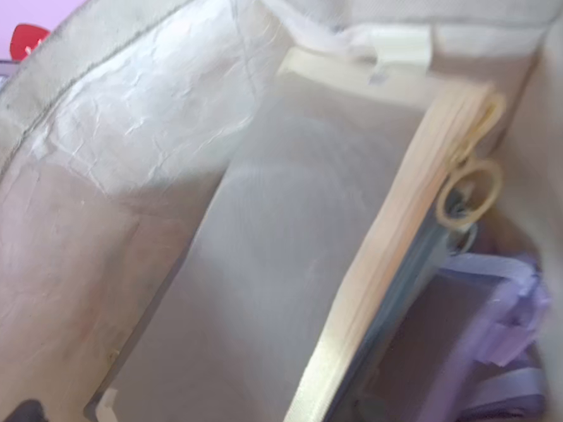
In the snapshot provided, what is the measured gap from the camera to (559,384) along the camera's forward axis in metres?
0.21

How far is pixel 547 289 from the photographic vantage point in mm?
225

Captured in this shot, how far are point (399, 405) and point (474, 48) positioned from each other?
5.90 inches

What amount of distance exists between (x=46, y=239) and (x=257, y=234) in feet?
0.42

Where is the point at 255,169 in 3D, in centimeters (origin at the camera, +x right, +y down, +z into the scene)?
(-1.5, -2.0, 21.6)

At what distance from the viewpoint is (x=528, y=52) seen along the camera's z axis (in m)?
0.17

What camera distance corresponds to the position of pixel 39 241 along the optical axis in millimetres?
226

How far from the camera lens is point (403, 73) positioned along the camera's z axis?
0.592ft

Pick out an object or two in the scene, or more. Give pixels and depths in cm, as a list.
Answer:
- purple pouch (469, 325): 22.3 cm
- canvas bag (88, 128): 23.7 cm

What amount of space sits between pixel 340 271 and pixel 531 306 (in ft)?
0.35

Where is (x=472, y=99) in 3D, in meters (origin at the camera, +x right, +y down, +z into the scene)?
(0.066, -0.038, 0.168)

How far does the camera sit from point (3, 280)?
20.1cm

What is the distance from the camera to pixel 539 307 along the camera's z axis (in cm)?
22.6

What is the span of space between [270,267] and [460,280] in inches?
4.01

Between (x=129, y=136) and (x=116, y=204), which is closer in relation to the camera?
(x=129, y=136)

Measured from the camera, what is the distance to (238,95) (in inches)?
10.31

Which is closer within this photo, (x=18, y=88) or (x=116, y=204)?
(x=18, y=88)

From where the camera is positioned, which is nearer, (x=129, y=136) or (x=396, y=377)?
(x=396, y=377)
